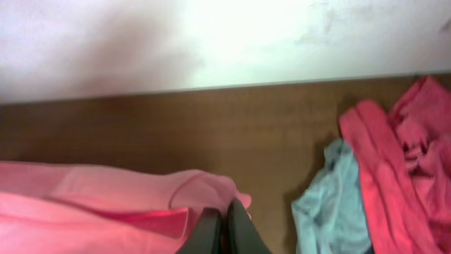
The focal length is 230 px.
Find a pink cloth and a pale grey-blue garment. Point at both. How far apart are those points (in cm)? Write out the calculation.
Pink cloth: at (79, 209), depth: about 23.9 cm
Pale grey-blue garment: at (328, 208), depth: about 39.5 cm
Offset across the image: about 33.8 cm
Depth offset = 39.5 - 23.9 = 15.6 cm
Distance = sqrt(offset across the image^2 + depth offset^2) = sqrt(33.8^2 + 15.6^2) = 37.2 cm
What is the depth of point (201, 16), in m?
0.36
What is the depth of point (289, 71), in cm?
49.4
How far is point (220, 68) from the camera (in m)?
0.48
